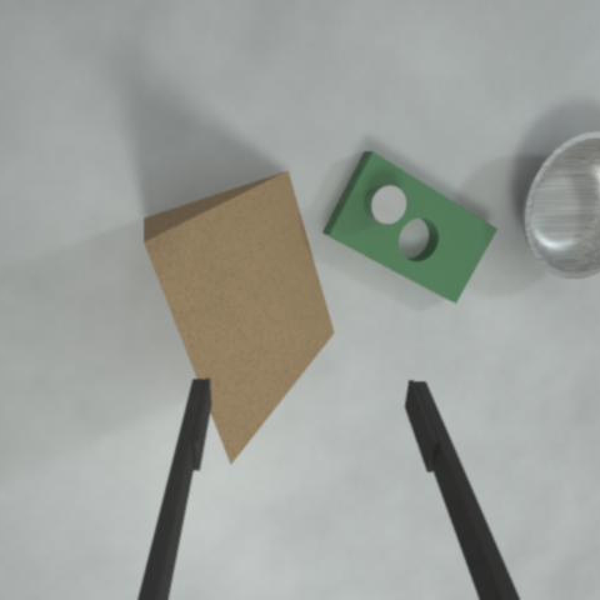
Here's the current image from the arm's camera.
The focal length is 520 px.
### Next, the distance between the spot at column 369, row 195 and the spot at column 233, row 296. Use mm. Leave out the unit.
90

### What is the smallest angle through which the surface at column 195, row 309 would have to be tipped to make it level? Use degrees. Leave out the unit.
47

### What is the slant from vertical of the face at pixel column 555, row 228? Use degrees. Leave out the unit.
90

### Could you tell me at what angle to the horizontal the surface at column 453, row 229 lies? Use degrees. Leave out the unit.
0

